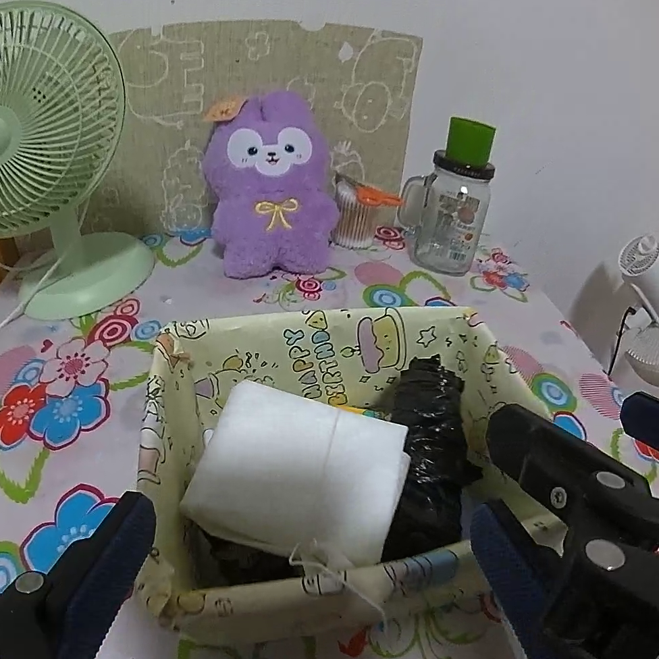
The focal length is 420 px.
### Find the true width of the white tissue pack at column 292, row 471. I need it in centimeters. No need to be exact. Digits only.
8

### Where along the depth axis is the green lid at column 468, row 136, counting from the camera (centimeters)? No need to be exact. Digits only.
36

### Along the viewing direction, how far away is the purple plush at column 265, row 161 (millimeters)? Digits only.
383

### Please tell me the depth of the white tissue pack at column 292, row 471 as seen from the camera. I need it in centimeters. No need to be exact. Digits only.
17

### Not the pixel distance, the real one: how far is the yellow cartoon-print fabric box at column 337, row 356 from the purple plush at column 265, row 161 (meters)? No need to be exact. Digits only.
0.26

